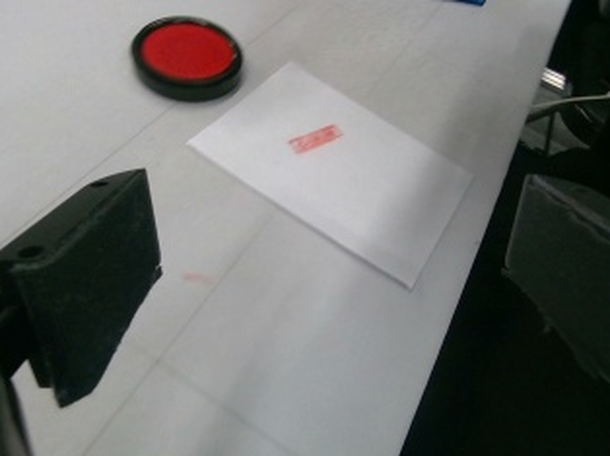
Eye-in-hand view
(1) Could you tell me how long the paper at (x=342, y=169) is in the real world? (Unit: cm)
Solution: about 14.7 cm
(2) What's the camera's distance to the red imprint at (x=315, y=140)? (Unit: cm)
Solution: about 26.4 cm
